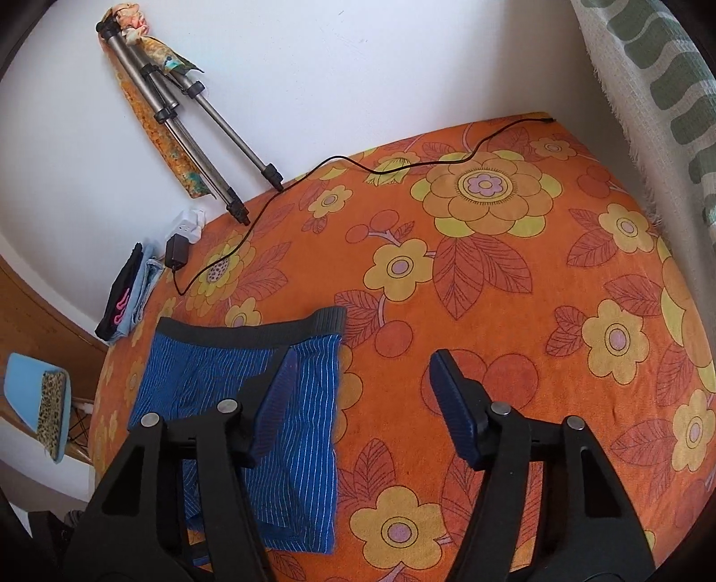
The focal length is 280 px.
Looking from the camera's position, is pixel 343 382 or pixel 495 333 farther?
pixel 343 382

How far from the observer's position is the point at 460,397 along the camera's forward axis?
8.5cm

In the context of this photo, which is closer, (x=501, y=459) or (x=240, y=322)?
(x=501, y=459)

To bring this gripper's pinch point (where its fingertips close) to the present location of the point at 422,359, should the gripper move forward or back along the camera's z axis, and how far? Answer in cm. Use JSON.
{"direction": "forward", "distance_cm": 7.3}

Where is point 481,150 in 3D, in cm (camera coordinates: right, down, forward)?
(16.5, -17.8, 31.8)

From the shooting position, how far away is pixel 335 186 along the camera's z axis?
0.400 m

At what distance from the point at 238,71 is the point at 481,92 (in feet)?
1.255

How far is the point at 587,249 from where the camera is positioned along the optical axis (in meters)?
0.185

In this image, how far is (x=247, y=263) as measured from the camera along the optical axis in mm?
382

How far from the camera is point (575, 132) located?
334 millimetres

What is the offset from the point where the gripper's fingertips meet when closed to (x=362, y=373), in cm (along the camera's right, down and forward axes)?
(0.1, 3.7, 8.7)

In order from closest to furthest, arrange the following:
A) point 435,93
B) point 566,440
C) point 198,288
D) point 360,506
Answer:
point 566,440
point 360,506
point 435,93
point 198,288

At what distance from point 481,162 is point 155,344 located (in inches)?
22.10

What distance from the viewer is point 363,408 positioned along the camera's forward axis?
0.197 meters

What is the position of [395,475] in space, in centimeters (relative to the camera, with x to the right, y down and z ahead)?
(2.5, 13.4, 15.7)

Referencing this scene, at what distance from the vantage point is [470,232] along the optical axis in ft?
0.825

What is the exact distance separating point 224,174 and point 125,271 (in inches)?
15.41

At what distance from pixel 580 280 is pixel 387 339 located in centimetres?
17.5

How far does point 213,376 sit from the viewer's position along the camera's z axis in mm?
269

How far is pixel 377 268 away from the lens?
0.895ft

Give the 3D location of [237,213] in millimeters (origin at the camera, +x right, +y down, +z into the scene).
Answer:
(-209, -117, 428)

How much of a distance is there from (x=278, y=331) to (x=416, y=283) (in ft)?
0.482

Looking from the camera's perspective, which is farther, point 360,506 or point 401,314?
point 401,314

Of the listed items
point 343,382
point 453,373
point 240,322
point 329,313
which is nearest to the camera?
point 453,373

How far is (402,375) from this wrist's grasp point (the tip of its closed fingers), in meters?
0.085

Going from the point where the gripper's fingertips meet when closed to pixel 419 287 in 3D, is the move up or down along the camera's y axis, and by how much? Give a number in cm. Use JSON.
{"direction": "up", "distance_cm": 3.2}

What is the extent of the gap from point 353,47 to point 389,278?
13.26 inches
